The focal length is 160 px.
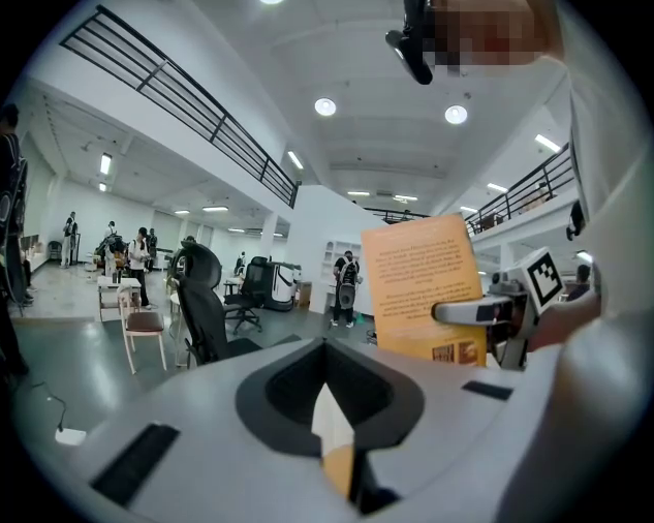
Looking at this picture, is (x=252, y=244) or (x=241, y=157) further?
(x=252, y=244)

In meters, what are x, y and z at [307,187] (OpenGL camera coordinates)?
(-0.634, 2.400, -4.746)

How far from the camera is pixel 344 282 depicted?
9.499ft

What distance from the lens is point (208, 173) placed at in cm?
200.7

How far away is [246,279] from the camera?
2.46m

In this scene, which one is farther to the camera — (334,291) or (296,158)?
(296,158)

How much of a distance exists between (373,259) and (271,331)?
8.233ft

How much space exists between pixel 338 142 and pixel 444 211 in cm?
599.3

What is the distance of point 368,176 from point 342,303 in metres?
6.51

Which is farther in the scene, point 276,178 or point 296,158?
point 296,158

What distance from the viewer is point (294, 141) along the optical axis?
424.2cm

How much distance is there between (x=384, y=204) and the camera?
8.71 m

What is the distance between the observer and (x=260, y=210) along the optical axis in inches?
172.45

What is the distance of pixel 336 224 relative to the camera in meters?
4.25

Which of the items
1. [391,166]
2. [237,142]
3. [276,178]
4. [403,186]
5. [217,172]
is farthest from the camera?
[403,186]

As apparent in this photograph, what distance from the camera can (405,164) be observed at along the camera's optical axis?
5.50 m

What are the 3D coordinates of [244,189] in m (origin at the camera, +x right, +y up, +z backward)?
(-1.702, 1.486, -2.828)

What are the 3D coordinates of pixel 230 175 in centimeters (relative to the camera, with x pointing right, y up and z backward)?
(-179.0, 161.6, -241.9)

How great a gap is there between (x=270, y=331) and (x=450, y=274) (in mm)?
2568

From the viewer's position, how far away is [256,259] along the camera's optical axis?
2.52m

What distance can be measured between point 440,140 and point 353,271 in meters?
5.44

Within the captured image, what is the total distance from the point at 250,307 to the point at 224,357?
167.3 cm

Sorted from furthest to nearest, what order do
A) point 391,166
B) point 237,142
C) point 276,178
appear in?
point 391,166
point 276,178
point 237,142
